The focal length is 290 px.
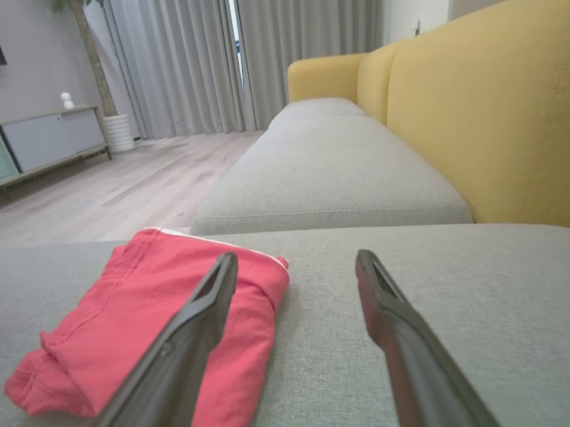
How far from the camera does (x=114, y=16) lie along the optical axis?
128.66 inches

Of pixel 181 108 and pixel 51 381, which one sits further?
pixel 181 108

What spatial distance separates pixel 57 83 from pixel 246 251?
3.341 m

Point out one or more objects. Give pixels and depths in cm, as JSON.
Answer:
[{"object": "folded garment", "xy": [149, 314], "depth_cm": 20.5}]

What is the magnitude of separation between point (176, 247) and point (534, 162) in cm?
52.3

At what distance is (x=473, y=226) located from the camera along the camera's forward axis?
38.3 centimetres

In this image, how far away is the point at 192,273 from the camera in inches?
9.12

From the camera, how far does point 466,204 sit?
1.793 feet

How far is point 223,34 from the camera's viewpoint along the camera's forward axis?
323.5 cm

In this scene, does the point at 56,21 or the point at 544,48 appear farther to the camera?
the point at 56,21

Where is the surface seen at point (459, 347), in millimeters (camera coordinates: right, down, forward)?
(123, 95, 195)

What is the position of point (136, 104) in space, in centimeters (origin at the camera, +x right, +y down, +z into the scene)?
(-176.3, -128.9, 360.7)

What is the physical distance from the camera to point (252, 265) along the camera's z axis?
23.4 centimetres

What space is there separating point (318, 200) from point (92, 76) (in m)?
3.483

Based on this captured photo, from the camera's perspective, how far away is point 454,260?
296 millimetres

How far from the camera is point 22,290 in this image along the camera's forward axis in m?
0.318

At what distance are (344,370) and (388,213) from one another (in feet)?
1.245

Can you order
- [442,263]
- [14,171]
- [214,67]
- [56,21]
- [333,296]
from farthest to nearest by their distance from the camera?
[214,67]
[56,21]
[14,171]
[442,263]
[333,296]
